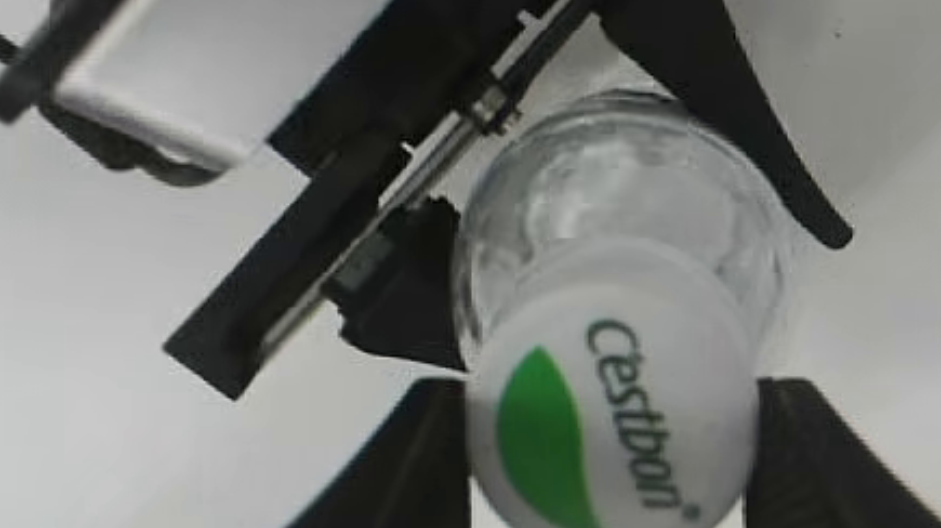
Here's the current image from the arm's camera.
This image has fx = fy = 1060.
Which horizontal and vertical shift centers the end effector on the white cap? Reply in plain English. Translate 0.0 centimeters left and 1.6 centimeters up.
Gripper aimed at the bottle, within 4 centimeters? Yes.
